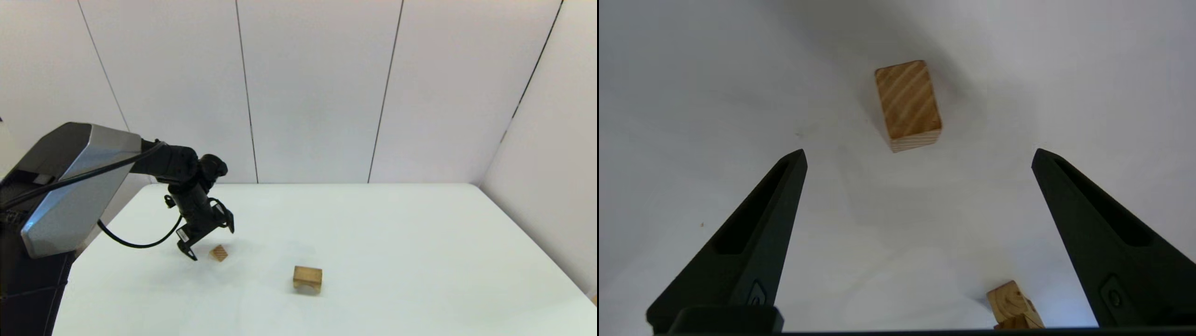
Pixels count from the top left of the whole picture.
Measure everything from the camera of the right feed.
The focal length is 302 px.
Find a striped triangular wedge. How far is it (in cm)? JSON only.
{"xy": [908, 105], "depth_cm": 13.9}
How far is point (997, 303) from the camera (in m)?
0.273
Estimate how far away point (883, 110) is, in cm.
14.0
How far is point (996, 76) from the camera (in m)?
0.154
